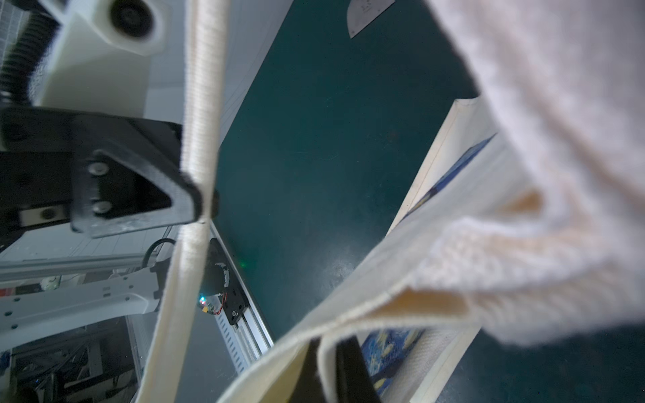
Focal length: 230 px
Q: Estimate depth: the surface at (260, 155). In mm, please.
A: 533
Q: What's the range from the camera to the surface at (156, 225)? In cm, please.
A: 12
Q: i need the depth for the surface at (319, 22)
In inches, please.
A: 19
